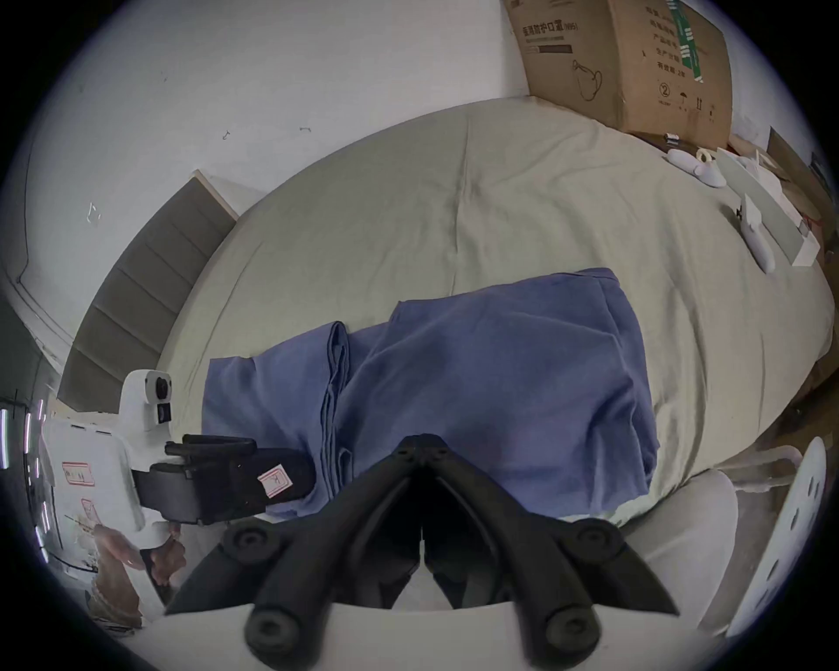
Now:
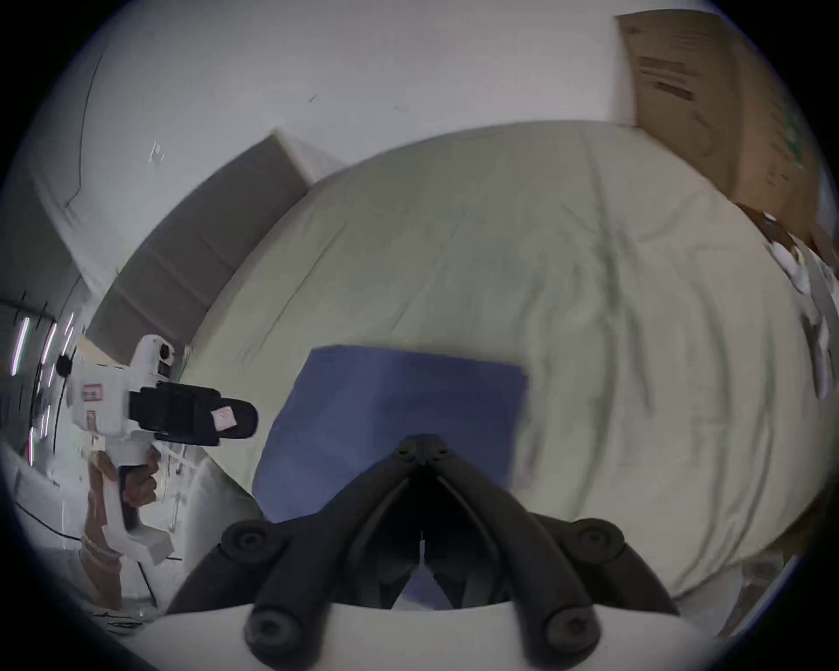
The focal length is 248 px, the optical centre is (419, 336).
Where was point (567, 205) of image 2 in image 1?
[430, 176]
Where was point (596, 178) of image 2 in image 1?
[466, 145]
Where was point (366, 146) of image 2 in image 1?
[280, 171]
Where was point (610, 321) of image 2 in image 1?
[452, 256]
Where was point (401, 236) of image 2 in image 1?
[295, 244]
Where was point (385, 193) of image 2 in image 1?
[290, 211]
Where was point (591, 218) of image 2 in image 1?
[450, 179]
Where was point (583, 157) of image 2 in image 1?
[460, 132]
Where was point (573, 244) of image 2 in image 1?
[427, 206]
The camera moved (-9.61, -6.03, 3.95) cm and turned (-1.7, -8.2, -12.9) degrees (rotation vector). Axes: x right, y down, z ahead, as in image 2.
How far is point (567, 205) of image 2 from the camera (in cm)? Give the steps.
Same point in image 1: (430, 176)
Lens distortion: too large to triangulate
Depth ~ 29.6 cm
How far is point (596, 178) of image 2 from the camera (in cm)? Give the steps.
Same point in image 1: (466, 145)
Lens distortion: too large to triangulate
Depth ~ 31.3 cm
